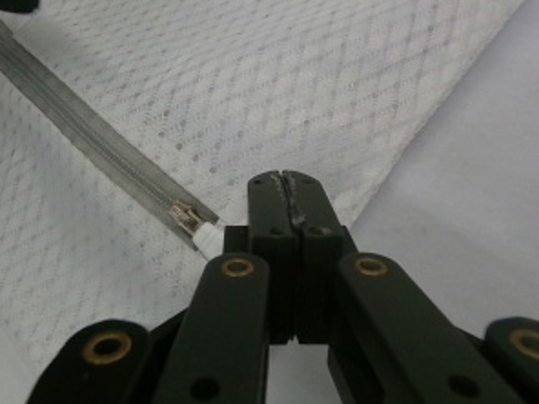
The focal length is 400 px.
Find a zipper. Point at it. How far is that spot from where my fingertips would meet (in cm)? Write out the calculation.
Where the fingertips would meet: pixel (289, 215), depth: about 11.2 cm
Zipper: pixel (91, 139), depth: about 16.0 cm
Forward = object depth - fingertip depth = 16.0 - 11.2 = 4.8 cm
Right of the fingertips: about -7.6 cm
Down from the fingertips: about -2.8 cm
Distance = sqrt(forward^2 + right^2 + down^2) = sqrt(4.8^2 + (-7.6)^2 + (-2.8)^2) = 9.4 cm
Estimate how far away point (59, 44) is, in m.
0.195
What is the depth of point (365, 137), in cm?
12.1
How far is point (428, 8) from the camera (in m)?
0.145
